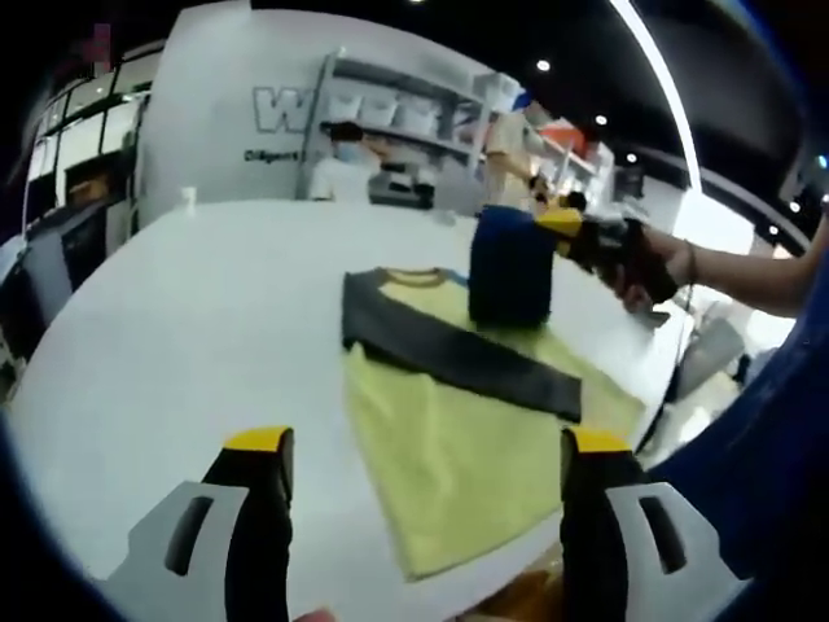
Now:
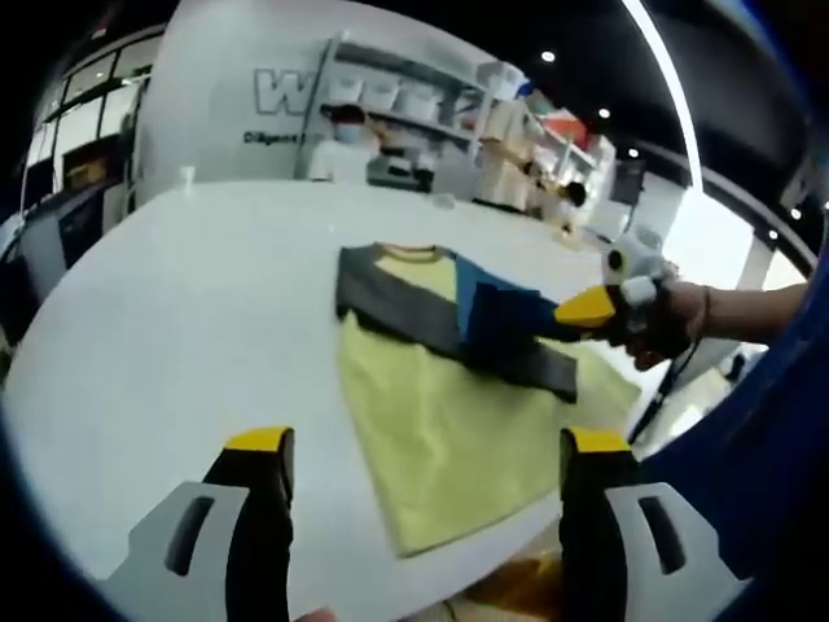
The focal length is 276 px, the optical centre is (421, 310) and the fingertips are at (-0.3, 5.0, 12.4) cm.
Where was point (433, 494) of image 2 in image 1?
[441, 520]
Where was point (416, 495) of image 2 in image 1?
[424, 521]
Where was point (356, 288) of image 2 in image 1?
[362, 317]
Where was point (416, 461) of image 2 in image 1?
[423, 489]
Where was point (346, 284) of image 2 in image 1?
[351, 313]
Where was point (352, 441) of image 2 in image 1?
[362, 470]
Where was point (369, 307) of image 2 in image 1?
[376, 337]
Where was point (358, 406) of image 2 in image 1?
[366, 437]
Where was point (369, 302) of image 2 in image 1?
[376, 332]
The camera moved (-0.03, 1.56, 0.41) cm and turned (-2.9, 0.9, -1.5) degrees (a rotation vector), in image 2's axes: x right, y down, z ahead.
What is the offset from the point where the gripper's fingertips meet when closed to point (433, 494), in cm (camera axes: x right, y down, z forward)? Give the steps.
In image 1: (441, 520)
Lens distortion: too large to triangulate
Depth ≈ 15.0 cm
Right of the camera ≈ 0.8 cm
Down from the camera ≈ 12.0 cm
Offset = (right, down, depth) - fingertips = (0.8, 12.0, 15.0) - (-0.3, 5.0, 12.4) = (1.1, 7.0, 2.6) cm
Between the fingers? no
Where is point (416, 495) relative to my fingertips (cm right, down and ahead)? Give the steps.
In image 1: (424, 521)
Lens distortion: too large to triangulate
Depth ≈ 14.7 cm
Right of the camera ≈ -0.3 cm
Down from the camera ≈ 11.8 cm
Offset = (right, down, depth) - fingertips = (-0.3, 11.8, 14.7) - (-0.3, 5.0, 12.4) = (0.0, 6.8, 2.3) cm
Between the fingers? no
